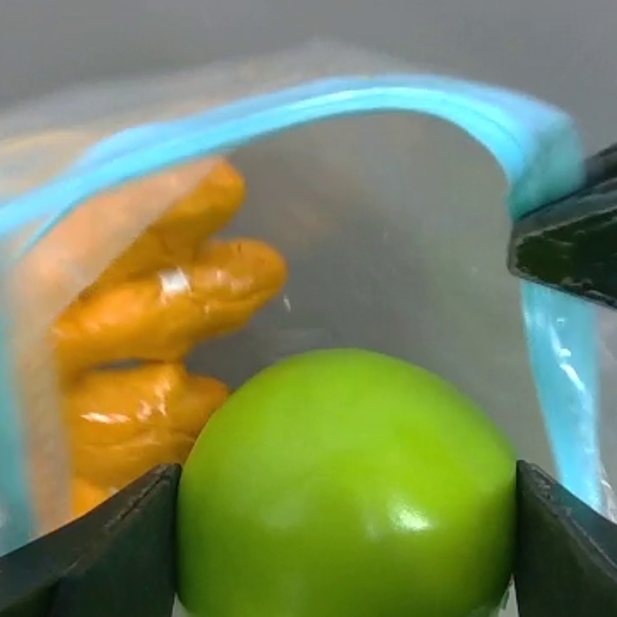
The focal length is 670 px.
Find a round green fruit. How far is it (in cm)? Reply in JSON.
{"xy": [349, 481], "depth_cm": 11.9}
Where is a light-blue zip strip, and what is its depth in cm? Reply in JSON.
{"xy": [527, 134], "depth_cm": 10.8}
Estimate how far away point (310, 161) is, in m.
0.24
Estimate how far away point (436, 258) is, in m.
0.24
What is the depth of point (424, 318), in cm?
24.0
